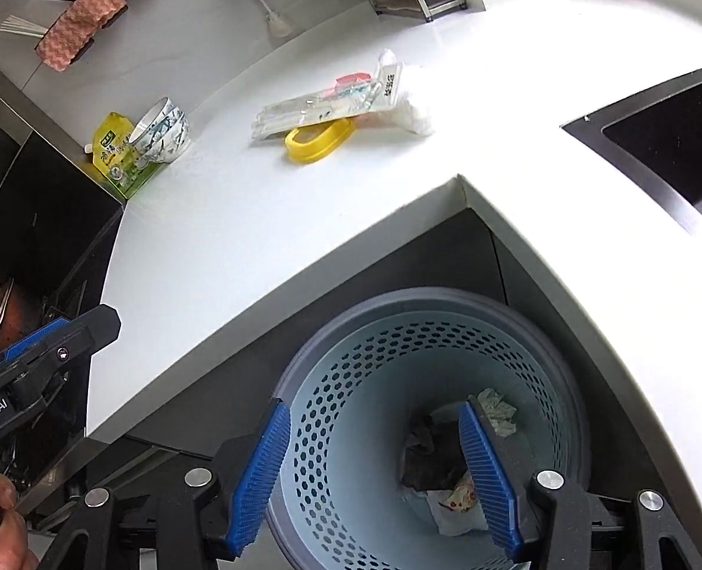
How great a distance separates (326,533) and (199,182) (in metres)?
0.47

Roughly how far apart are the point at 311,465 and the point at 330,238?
0.721 feet

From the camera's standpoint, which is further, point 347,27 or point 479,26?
point 347,27

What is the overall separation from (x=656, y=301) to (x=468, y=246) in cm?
19.6

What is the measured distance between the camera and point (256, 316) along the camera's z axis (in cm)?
29.0

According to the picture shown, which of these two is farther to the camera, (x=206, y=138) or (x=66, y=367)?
(x=206, y=138)

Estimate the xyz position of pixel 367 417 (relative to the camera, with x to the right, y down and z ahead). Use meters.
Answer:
(0.019, 0.154, 0.399)

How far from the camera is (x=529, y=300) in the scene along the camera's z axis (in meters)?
0.27

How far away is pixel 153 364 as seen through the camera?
0.31m

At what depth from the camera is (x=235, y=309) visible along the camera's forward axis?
28.6 centimetres

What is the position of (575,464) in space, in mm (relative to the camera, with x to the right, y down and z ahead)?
(141, 110, 174)

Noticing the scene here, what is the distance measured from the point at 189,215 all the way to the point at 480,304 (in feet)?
1.22

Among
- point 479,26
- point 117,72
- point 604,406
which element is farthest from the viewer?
point 117,72

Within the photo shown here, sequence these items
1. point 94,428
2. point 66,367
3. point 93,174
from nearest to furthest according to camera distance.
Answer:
point 66,367 → point 94,428 → point 93,174

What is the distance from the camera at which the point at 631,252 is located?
159mm

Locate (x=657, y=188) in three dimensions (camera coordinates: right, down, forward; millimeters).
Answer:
(197, -71, 167)

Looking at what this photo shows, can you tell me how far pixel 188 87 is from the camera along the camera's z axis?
2.011 ft

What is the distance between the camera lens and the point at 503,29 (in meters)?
0.36

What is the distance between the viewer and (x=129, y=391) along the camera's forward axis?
0.31 m

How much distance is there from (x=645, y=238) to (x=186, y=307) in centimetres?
37.3

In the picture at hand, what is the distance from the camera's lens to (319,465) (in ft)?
1.08

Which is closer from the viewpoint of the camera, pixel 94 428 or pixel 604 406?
pixel 604 406

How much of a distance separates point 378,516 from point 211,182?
1.550 feet
